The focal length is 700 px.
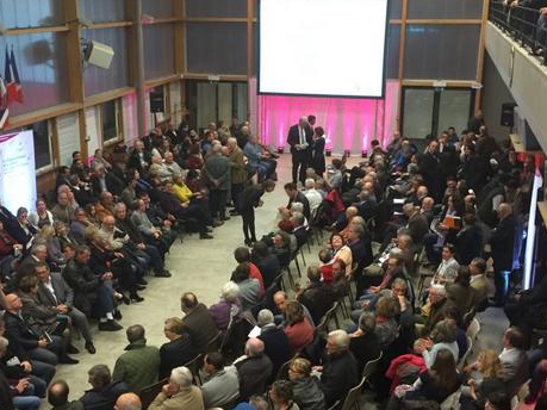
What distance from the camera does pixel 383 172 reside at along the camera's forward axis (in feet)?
41.1

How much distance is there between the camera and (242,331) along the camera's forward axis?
6882 mm

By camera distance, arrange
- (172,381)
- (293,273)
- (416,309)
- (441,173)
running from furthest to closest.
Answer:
(441,173)
(293,273)
(416,309)
(172,381)

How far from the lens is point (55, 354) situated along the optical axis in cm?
724

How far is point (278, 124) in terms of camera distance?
18814mm

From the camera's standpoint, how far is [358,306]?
26.0ft

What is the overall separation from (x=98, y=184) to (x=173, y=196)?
1.31 meters

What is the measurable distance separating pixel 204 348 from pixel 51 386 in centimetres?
180

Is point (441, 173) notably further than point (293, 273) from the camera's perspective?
Yes

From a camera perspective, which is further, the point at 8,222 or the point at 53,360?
the point at 8,222

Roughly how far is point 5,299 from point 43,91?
636 centimetres

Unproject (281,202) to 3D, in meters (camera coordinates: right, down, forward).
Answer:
(0.17, -0.06, 14.25)

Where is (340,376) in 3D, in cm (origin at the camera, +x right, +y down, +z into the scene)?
(55, 140, 574)

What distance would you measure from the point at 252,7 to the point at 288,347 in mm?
13179

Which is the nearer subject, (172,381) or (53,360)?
(172,381)

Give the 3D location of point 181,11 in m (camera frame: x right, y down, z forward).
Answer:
(-2.39, -5.02, 18.27)

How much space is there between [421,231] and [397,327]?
9.52 ft

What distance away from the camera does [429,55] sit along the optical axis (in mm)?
17328

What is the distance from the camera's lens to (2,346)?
5598 mm

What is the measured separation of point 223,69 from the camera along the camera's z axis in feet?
61.2

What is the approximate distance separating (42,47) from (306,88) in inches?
277

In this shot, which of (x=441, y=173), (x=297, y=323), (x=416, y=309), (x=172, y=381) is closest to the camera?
(x=172, y=381)

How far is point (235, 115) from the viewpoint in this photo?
18.9 m
